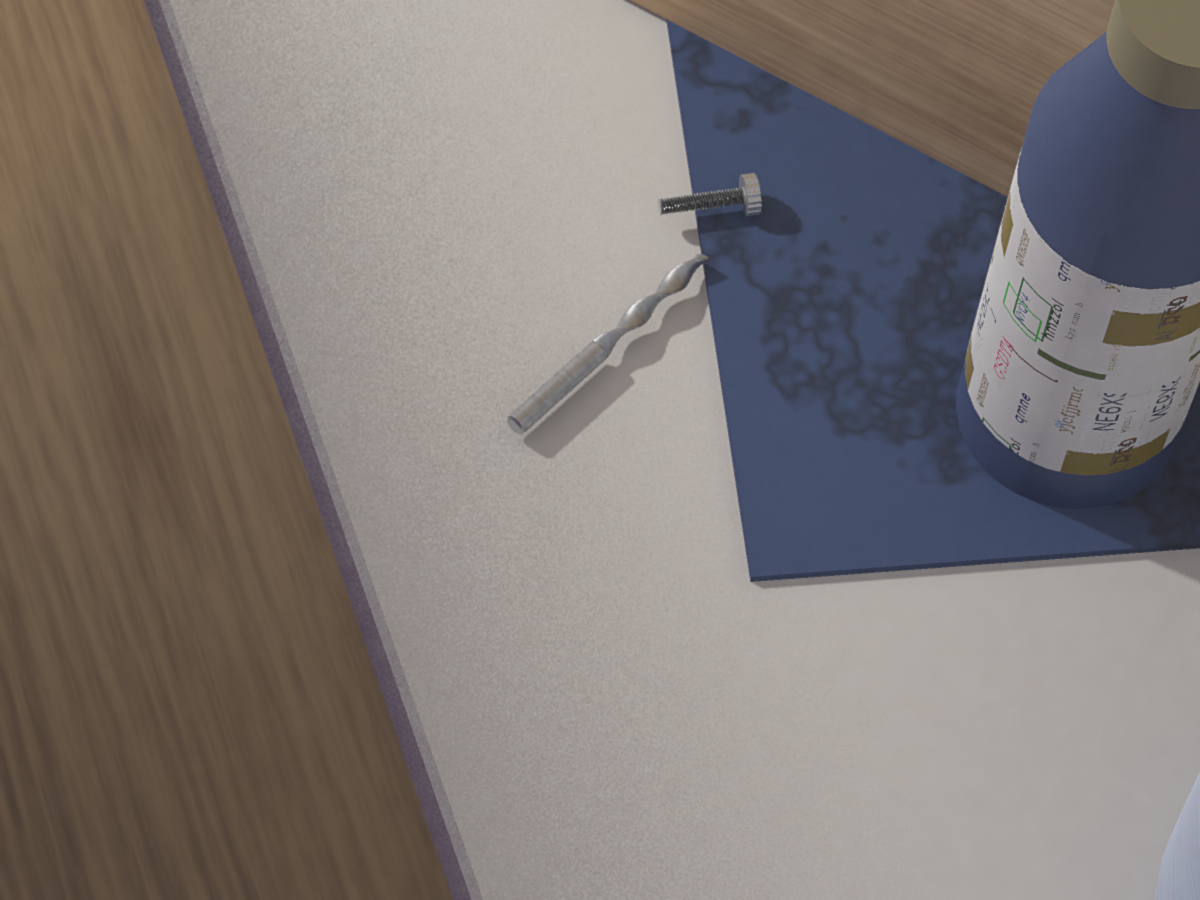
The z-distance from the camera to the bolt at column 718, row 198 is 32.5 inches.
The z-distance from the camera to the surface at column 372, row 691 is 62.2 inches.
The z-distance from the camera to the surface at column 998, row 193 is 33.0 inches.
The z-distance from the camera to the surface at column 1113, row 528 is 31.3 inches.
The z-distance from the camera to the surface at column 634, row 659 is 30.6 inches.
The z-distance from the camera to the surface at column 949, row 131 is 32.7 inches.
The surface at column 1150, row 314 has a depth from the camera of 28.7 inches.
